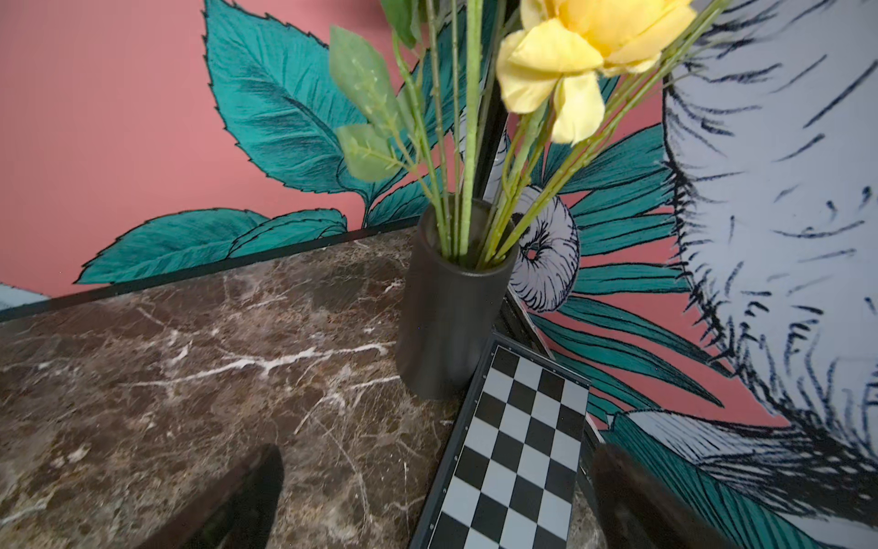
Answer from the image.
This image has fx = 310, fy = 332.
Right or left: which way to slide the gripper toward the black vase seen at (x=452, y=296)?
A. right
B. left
A
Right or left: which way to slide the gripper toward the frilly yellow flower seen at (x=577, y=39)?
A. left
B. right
B
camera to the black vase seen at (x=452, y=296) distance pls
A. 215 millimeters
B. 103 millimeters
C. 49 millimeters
A
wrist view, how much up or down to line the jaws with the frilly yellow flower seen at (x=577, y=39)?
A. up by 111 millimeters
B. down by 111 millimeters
A
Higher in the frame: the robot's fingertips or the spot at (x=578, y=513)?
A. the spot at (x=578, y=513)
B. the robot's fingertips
B
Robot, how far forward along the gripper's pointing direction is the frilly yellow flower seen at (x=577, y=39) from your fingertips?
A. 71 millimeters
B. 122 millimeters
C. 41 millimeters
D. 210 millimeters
A
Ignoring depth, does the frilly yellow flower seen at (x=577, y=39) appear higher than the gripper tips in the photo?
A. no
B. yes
B
